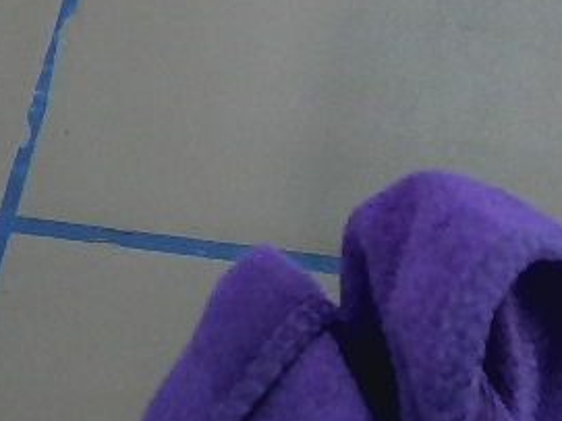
Q: From the camera, how far is the spot at pixel (135, 34), in cm? Just the number.
A: 58.3
Q: Work out how far the spot at pixel (334, 146) is from the spot at pixel (457, 9). In cm, please. Just the number.
A: 11.3
Q: Depth to the spot at pixel (422, 113), please. In cm, please. Just the number.
A: 54.5
Q: Is the spot at pixel (334, 146) less than 30 cm away from where the picture was taken?
A: no
Q: Work out how far the spot at pixel (100, 357) is from the camera's viewpoint. In cm, please. Just the number.
A: 52.8
Q: i need the depth for the spot at pixel (353, 108)
In cm, please. Just the number.
A: 55.1
Q: How distant is the spot at pixel (353, 108) from the spot at pixel (13, 293), in cm? Just the number.
A: 21.3
